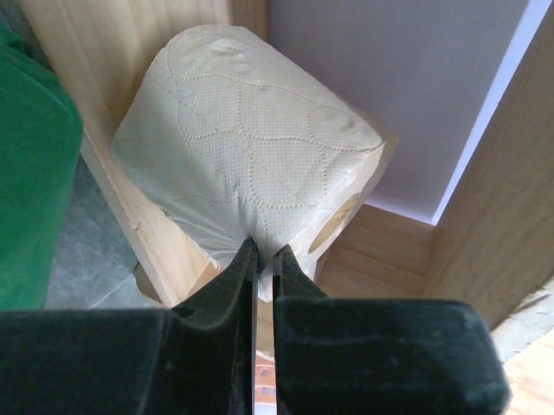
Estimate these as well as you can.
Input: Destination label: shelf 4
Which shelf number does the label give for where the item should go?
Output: shelf 4
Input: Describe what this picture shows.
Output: A black gripper pinches a pale, quilted paper roll among light wooden boards, with a green object at the left.
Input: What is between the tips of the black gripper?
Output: a white paper roll
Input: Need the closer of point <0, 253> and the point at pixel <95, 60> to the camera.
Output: point <0, 253>
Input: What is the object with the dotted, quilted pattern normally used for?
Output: wiping and cleaning
